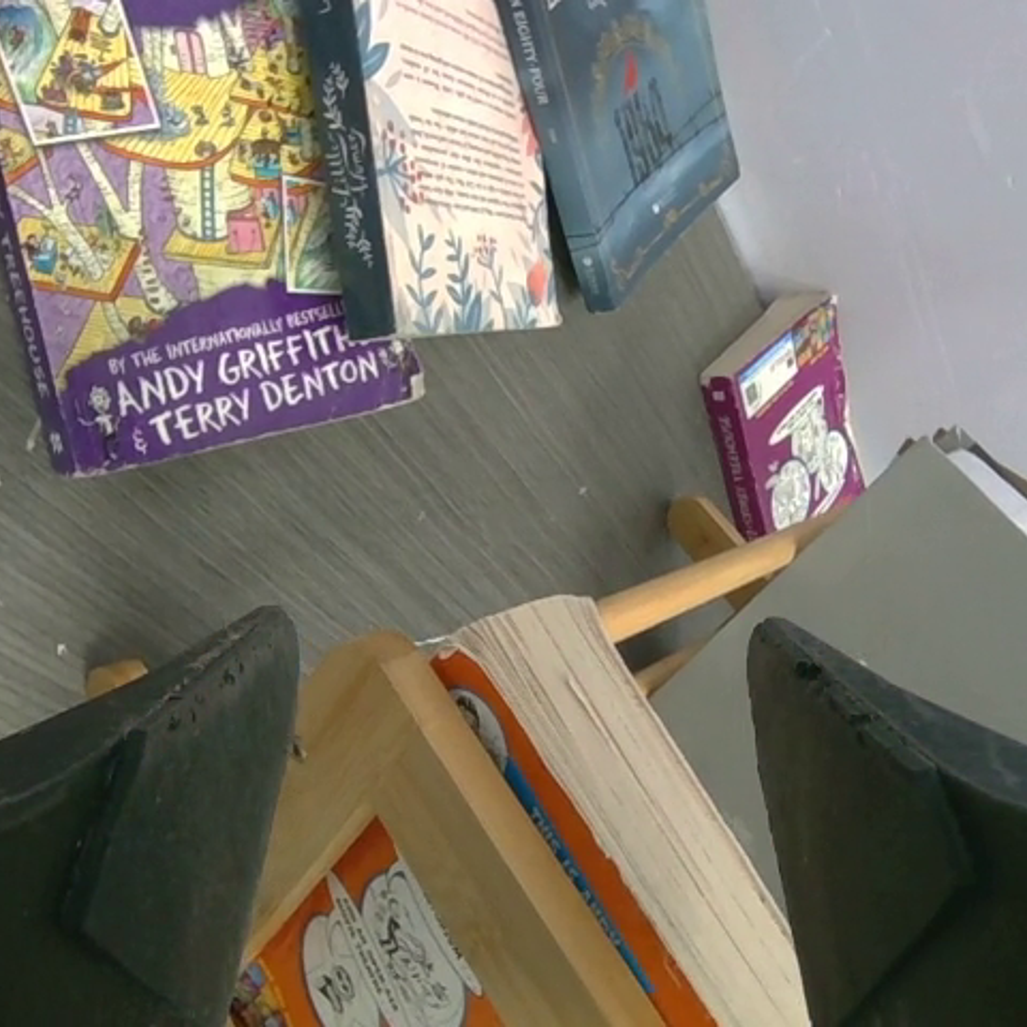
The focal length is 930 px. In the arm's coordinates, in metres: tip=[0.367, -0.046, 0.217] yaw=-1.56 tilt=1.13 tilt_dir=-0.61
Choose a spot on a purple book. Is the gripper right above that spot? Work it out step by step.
Purple book: at (159, 225)
Spot straight below the gripper: (7, 561)
Offset right in the image ≈ 0.034 m
Offset up in the image ≈ 0.102 m
Image right, in the arm's axes = (cos(yaw), sin(yaw)) = (cos(-1.56), sin(-1.56)) = (0.011, -1.000)
Image up, in the arm's axes = (-sin(yaw), cos(yaw)) = (1.000, 0.011)
Move = offset right · image right + offset up · image up = 0.034 · (0.011, -1.000) + 0.102 · (1.000, 0.011) = (0.102, -0.033) m
Goal = tip + move = (0.367, -0.046) + (0.102, -0.033) = (0.469, -0.079) m
Length of the move = √(0.102² + (-0.033)²) = 0.107 m
Lined up (within 0.02 m)? 0.107 ≥ 0.02, so no
